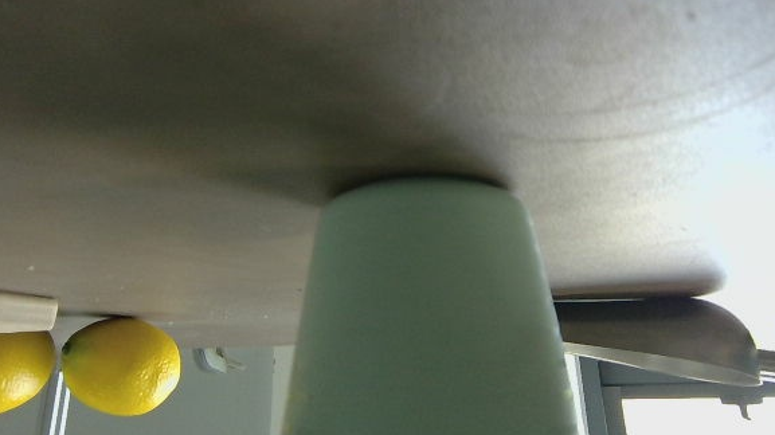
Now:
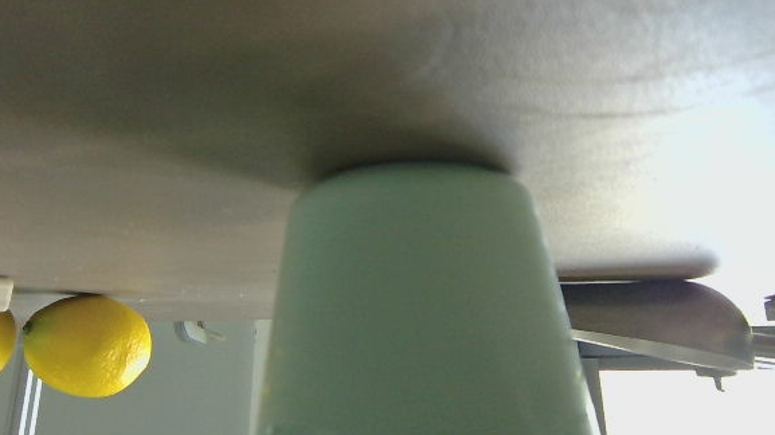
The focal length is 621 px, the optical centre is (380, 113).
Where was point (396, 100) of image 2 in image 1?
[409, 130]
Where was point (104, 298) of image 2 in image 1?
[136, 321]
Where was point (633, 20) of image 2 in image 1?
[585, 69]
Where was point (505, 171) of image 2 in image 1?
[503, 187]
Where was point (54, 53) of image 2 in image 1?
[150, 99]
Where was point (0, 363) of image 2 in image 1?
[41, 382]
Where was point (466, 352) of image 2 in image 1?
[470, 334]
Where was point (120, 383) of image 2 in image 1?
[152, 402]
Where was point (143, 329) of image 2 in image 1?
[173, 350]
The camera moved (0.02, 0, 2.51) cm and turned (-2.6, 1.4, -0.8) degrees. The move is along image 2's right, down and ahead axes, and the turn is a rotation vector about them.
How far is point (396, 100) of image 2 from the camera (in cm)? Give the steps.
In image 1: (409, 130)
Lens distortion: small
With the camera's turn undone = (409, 130) rotated by (2.6, -1.4, 0.8) degrees = (394, 102)
Disparity in x = 394 − 396 = -2 px, too small to triangulate
Depth ≈ 9.7 cm
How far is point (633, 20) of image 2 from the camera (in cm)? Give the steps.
In image 1: (585, 69)
Lens distortion: small
With the camera's turn undone = (585, 69) rotated by (2.6, -1.4, 0.8) degrees = (570, 44)
Disparity in x = 570 − 633 = -63 px
Pixels from centre = 570 − 380 = 190 px
Depth = (focal length × move right − pixels from centre × move ahead) ÷ disparity = (621 × 0.02 − 190 × 2.51) ÷ (-63) = (12.42 − 476.9) ÷ (-63) = -464.48 ÷ (-63) = 7.4 cm
